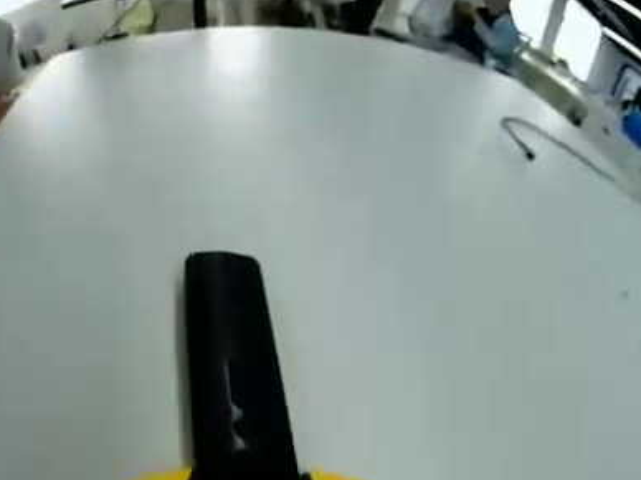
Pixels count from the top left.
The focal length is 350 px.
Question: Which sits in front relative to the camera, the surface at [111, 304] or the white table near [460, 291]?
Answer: The surface at [111, 304]

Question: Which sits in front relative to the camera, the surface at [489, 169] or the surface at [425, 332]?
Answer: The surface at [425, 332]

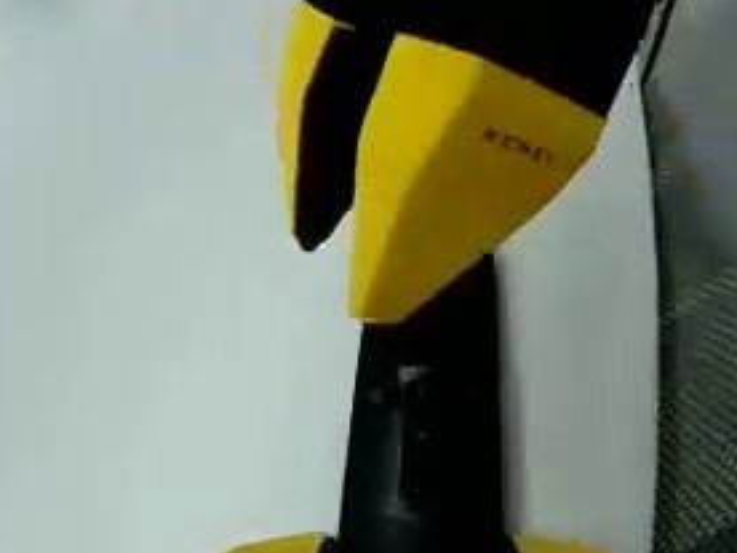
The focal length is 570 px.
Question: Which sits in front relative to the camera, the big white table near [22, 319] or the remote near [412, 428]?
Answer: The remote

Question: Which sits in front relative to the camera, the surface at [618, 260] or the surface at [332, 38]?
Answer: The surface at [332, 38]

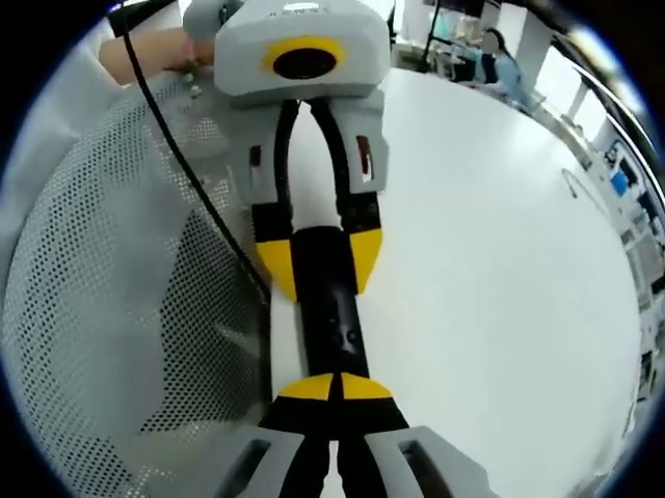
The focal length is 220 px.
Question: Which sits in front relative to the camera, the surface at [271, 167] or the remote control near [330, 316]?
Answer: The surface at [271, 167]

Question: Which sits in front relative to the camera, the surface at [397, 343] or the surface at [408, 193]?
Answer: The surface at [397, 343]

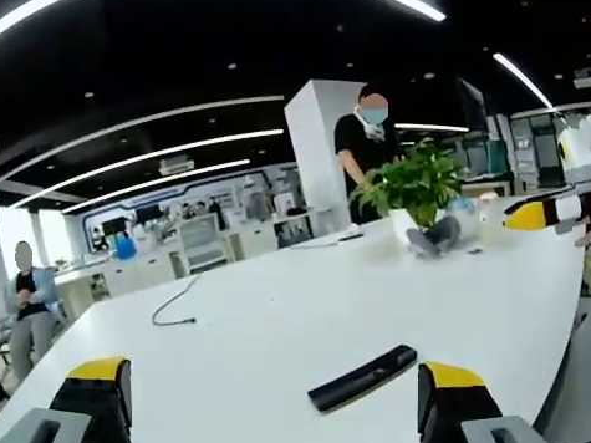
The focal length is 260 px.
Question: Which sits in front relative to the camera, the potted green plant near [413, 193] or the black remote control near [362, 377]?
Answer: The black remote control

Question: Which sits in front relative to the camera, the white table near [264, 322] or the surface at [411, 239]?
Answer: The white table near [264, 322]

